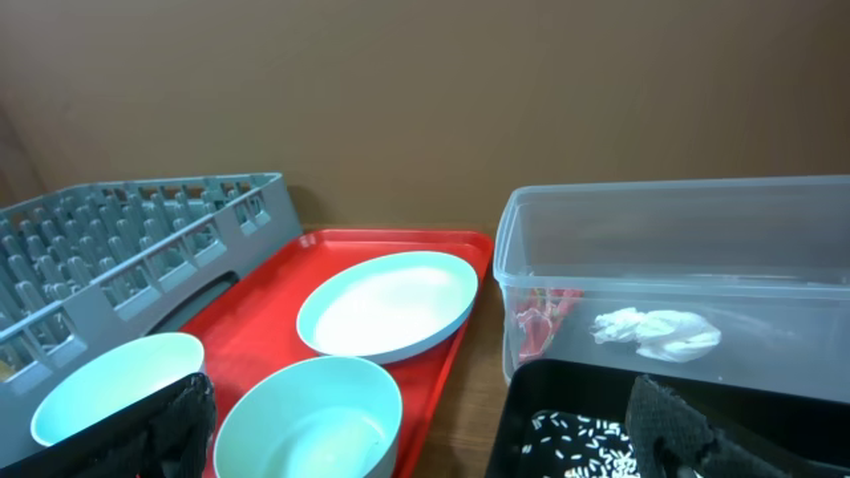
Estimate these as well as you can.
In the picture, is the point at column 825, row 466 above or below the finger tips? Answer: Below.
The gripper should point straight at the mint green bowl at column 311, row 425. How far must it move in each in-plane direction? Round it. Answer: Left: 8 centimetres; down: 19 centimetres.
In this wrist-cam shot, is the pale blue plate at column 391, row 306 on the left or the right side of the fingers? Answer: Left.
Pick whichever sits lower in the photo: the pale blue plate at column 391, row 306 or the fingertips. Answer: The fingertips.
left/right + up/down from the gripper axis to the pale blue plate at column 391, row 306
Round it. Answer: Left: 3 centimetres; down: 19 centimetres.
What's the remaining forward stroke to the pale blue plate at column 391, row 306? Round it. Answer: 32 centimetres.
